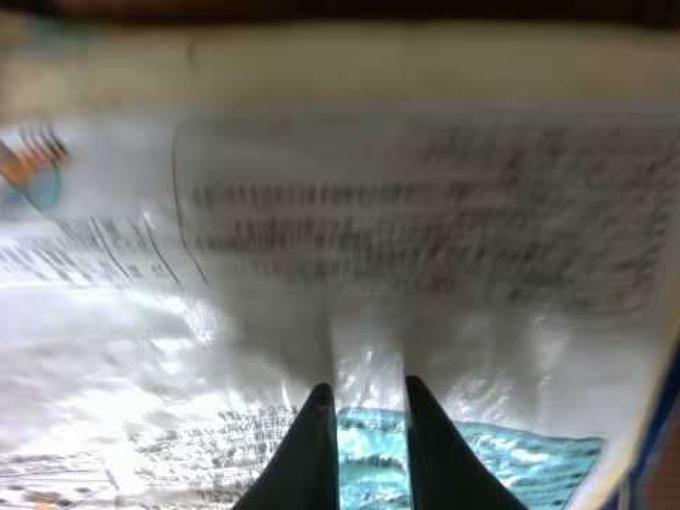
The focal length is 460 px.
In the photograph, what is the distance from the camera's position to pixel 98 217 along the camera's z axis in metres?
0.101

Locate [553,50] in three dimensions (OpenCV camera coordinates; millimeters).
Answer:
(43, -42, 91)

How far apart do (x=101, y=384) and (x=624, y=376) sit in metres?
0.140

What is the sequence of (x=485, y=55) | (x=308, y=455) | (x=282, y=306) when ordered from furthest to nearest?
(x=282, y=306)
(x=485, y=55)
(x=308, y=455)

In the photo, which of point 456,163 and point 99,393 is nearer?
point 456,163

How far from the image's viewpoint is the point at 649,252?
10.9 cm

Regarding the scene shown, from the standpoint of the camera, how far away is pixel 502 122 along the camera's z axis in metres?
0.093

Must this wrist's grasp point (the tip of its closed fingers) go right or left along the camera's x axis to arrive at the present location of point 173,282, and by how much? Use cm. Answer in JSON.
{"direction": "left", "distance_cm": 4.2}

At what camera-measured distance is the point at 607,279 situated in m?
0.111

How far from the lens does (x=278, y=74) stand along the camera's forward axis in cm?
9.1

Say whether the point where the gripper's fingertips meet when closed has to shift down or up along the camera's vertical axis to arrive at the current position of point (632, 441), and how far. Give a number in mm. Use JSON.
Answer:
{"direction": "down", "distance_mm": 21}

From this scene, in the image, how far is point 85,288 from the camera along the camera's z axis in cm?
10.9

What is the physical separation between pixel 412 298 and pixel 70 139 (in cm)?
8.1

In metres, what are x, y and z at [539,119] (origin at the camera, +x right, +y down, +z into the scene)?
(0.041, -0.028, 0.093)

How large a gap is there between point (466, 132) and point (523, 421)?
0.083 metres

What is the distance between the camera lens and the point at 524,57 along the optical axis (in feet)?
0.299

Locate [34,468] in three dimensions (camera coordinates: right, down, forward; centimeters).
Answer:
(-8.3, 5.8, 12.8)

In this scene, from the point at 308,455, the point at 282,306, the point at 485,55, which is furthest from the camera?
the point at 282,306

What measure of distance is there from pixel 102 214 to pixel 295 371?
5.9 cm

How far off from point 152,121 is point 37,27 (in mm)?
28

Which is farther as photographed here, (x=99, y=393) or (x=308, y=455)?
(x=99, y=393)

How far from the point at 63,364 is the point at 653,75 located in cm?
15.2

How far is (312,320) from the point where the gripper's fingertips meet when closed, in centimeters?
2.8

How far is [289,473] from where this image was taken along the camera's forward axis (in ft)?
0.202

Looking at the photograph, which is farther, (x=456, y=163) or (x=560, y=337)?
(x=560, y=337)

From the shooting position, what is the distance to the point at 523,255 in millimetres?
106

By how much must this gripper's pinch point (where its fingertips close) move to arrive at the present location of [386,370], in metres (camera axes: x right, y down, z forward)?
(0.009, -0.004, 0.025)
